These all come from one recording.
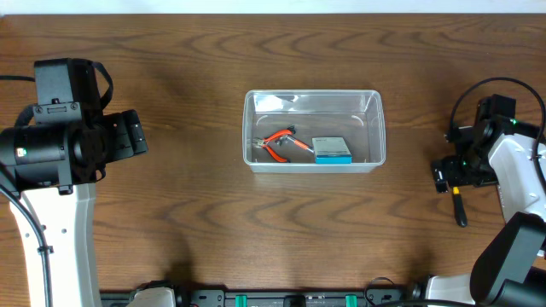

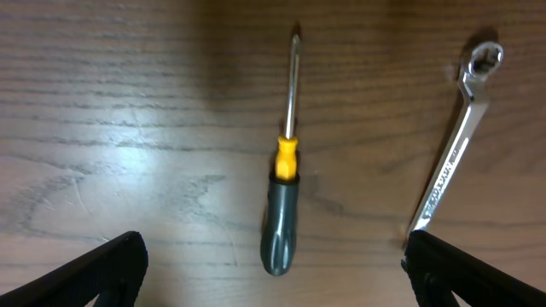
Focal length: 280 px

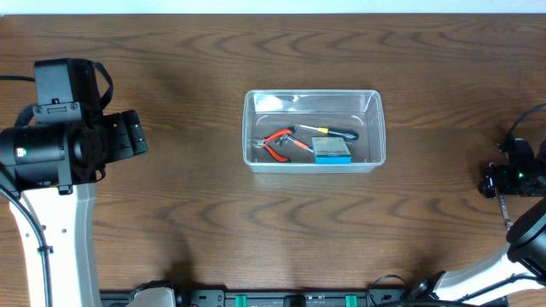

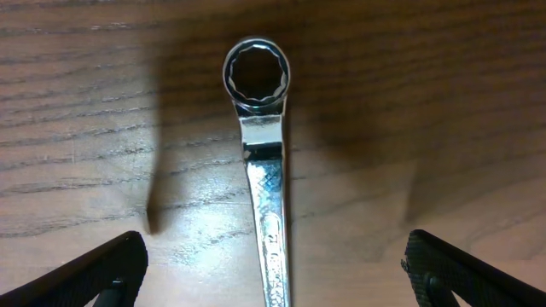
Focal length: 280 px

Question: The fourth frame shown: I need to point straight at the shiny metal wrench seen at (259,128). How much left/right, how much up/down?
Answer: Roughly 3 millimetres to the left and 45 millimetres up.

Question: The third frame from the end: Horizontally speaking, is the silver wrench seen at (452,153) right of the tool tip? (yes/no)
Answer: yes

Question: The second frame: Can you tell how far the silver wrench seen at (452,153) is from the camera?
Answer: The depth is 166 millimetres.

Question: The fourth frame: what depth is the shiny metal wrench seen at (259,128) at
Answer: It's about 79 millimetres away.

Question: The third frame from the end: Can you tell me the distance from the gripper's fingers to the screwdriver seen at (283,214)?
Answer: Looks like 68 millimetres.

